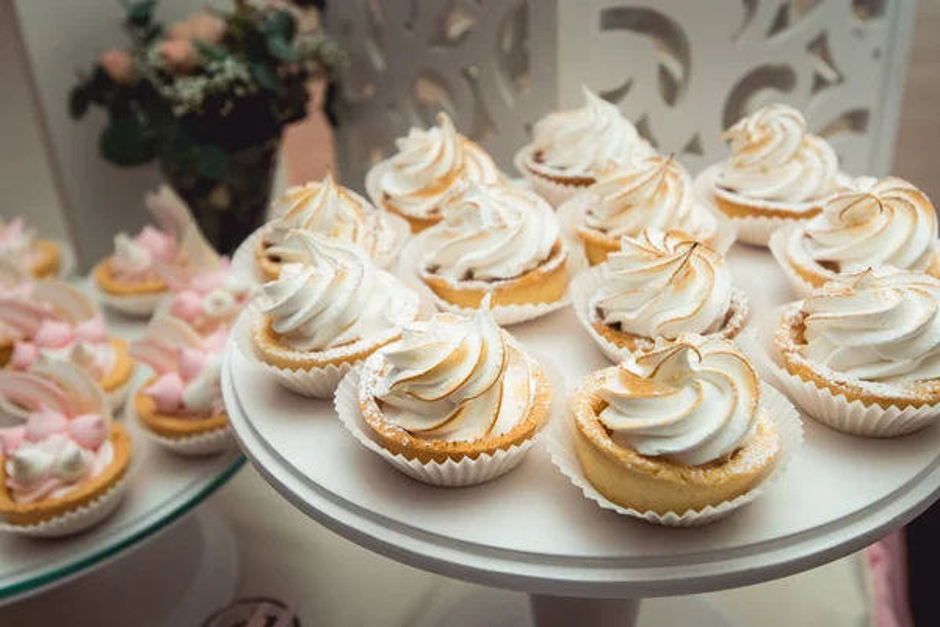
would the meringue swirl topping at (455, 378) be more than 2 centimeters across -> yes
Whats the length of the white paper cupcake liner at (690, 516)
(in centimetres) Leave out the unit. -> 8.8
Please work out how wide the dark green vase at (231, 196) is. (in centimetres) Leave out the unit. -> 8.3
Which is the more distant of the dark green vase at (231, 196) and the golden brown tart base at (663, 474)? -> dark green vase
